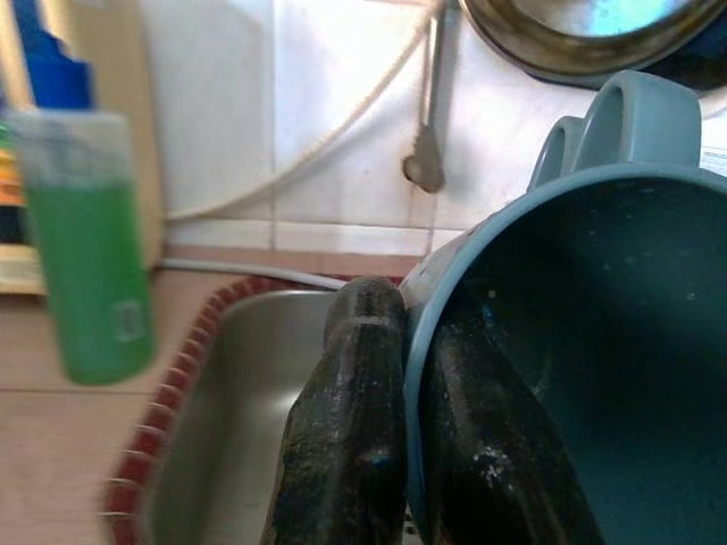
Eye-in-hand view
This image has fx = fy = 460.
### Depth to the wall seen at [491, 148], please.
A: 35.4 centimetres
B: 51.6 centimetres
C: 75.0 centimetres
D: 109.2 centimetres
B

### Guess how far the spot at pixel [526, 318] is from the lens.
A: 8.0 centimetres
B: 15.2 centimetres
B

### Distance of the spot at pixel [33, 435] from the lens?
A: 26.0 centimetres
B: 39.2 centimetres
A

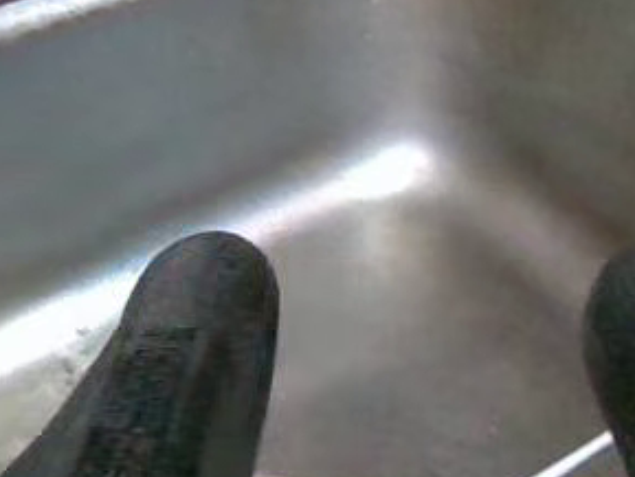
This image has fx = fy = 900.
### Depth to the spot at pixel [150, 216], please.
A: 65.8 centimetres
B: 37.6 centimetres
B

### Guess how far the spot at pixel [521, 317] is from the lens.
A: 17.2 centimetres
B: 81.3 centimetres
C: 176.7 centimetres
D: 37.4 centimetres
D

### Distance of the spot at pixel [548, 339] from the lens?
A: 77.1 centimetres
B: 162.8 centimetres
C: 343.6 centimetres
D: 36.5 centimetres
D

